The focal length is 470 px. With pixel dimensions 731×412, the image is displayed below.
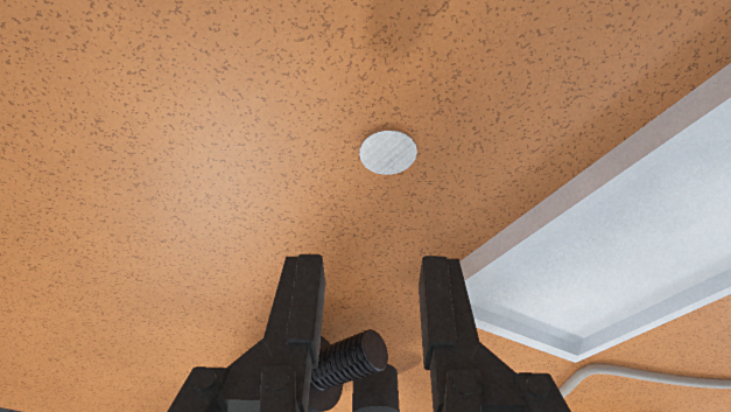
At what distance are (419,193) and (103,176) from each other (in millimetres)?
109

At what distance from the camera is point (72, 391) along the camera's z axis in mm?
296

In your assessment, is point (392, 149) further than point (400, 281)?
No

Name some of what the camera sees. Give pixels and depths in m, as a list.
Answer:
- coin (387,151): 0.150 m
- tray (625,238): 0.184 m
- cap (377,393): 0.258 m
- bolt (344,367): 0.214 m

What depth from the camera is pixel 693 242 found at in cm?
18.6

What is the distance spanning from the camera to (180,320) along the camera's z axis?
0.761 feet

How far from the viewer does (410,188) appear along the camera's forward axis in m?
0.17

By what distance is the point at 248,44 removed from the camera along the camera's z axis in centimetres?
12.5

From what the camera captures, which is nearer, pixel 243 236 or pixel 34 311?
pixel 243 236

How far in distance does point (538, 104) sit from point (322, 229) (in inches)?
3.53

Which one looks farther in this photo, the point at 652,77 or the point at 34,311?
the point at 34,311

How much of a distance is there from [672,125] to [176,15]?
0.470ft

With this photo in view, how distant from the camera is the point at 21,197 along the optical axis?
0.546 feet

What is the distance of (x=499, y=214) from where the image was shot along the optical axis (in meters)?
0.18

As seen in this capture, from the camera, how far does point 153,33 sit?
122 millimetres

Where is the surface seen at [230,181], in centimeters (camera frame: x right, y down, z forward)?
(-4.7, -0.9, 16.2)

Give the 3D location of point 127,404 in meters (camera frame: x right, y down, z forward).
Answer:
(-0.159, 0.133, 0.313)

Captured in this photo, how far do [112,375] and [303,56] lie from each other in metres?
0.25
